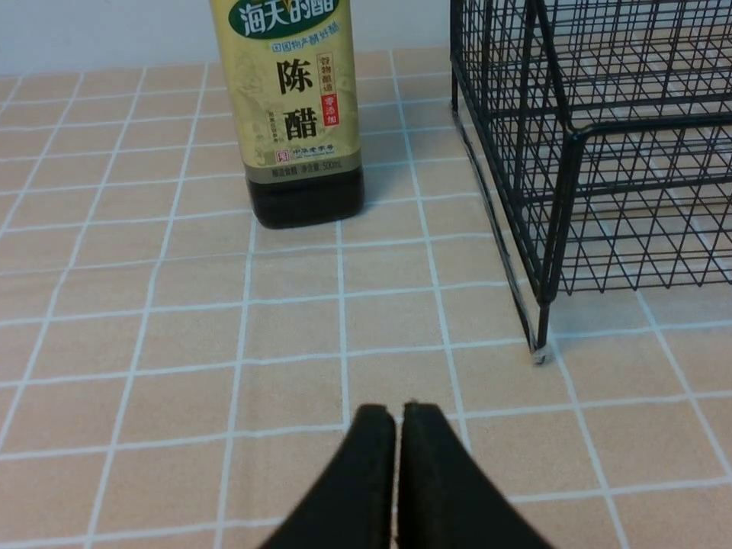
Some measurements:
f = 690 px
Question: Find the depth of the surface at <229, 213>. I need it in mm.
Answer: Roughly 399mm.

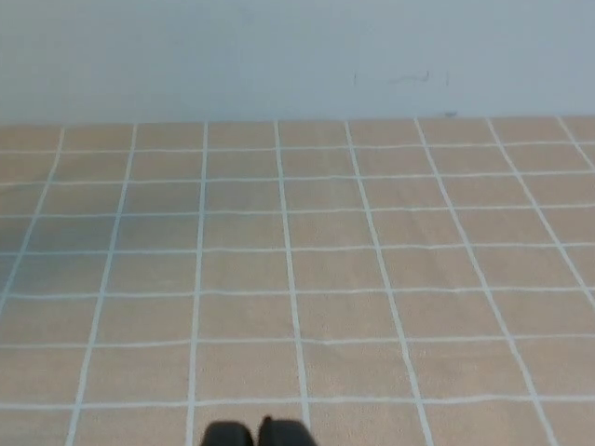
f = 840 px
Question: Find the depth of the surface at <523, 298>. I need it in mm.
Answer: Roughly 444mm.

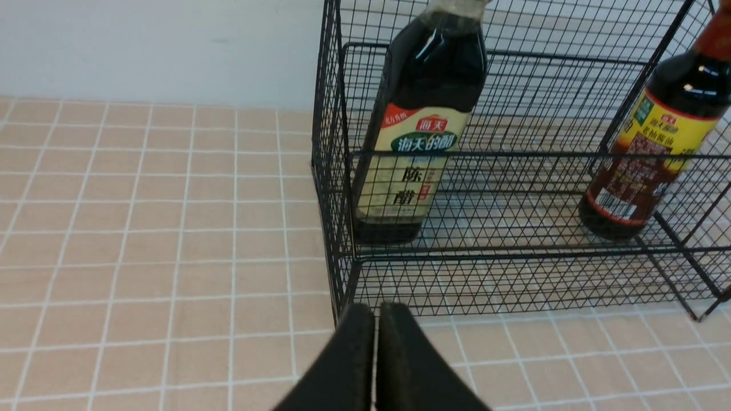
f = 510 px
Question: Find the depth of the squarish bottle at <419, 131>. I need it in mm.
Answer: Roughly 393mm.

